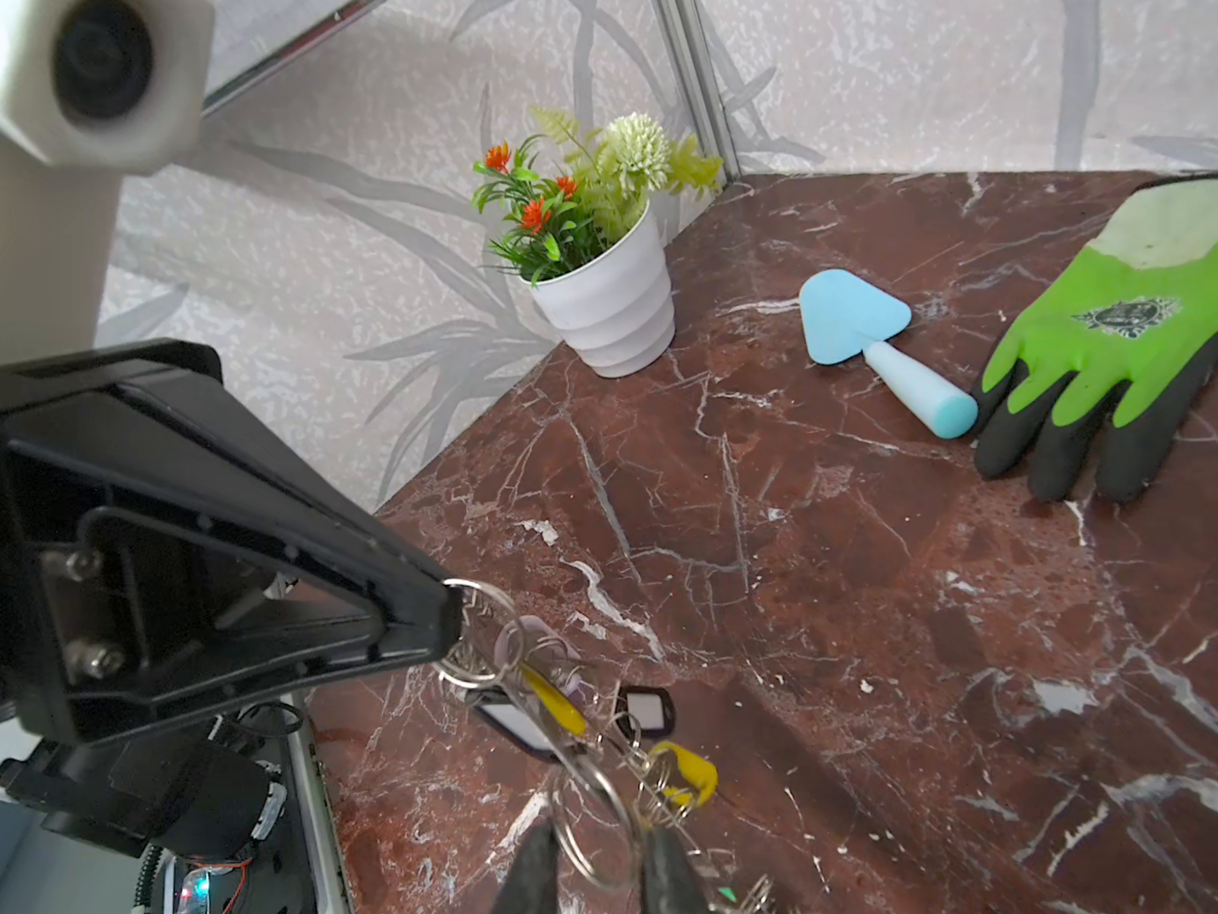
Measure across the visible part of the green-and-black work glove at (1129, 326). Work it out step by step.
Actual size ≈ 10.7 cm
Edge pixels: (1055, 282), (1209, 375)
Size in pixels = sqrt((1209 - 1055)^2 + (375 - 282)^2) = 180 px
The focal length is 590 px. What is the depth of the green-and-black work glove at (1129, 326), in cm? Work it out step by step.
Depth = focal length * actual size / size in pixels = 590 * 10.7 / 180 = 35.1 cm
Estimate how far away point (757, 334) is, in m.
0.52
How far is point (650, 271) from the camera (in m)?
0.51
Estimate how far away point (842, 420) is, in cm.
41.3
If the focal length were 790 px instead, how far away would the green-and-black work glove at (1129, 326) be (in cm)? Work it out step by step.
Depth = focal length * actual size / size in pixels = 790 * 10.7 / 180 = 47.0 cm
